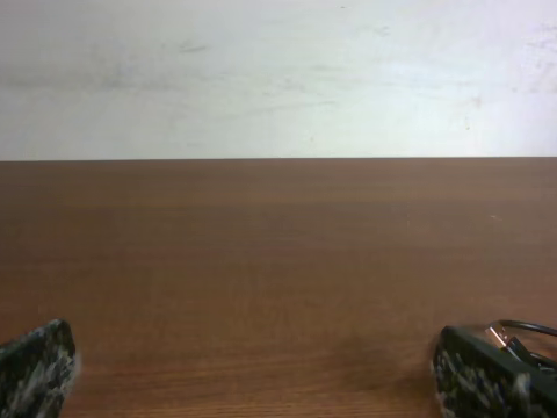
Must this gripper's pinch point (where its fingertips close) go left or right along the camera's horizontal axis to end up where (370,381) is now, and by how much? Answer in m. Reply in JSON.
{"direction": "right", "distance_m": 0.073}

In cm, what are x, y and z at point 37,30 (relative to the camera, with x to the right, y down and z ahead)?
(-33.0, -24.4, 49.8)

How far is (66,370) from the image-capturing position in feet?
0.291

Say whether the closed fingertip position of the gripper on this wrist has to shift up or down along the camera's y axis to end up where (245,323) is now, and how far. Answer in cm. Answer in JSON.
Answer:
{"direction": "down", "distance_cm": 6.4}

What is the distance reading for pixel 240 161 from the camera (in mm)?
610

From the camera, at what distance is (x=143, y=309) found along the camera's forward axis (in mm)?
328

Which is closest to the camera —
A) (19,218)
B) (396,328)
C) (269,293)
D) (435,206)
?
(396,328)

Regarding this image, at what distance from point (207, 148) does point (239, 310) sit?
34.4 centimetres

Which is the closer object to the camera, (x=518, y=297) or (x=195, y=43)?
(x=518, y=297)

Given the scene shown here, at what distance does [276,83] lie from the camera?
0.568m

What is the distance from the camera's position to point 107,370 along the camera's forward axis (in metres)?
0.274

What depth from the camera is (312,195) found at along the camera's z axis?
52.3 cm

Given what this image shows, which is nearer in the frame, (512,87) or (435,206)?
(435,206)

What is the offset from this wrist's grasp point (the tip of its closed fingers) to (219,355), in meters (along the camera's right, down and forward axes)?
(-0.041, 0.081, 0.196)

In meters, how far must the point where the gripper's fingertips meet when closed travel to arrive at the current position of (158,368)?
0.220

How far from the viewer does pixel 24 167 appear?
56.0cm

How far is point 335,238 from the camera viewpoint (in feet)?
1.432

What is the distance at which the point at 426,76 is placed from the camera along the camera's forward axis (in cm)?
58.7

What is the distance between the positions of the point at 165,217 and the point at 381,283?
26.2cm

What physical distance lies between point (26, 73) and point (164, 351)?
471 mm

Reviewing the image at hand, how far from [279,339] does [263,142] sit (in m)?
0.374

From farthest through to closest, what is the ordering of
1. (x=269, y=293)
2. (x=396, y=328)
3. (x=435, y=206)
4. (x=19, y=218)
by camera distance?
1. (x=435, y=206)
2. (x=19, y=218)
3. (x=269, y=293)
4. (x=396, y=328)

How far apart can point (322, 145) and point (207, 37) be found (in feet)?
0.795

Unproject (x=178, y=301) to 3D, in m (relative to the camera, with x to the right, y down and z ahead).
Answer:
(-0.091, 0.084, 0.338)

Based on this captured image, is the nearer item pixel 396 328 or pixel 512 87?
pixel 396 328

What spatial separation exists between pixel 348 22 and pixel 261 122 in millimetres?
189

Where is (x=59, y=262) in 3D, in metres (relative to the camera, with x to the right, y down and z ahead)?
(-0.225, 0.056, 0.376)
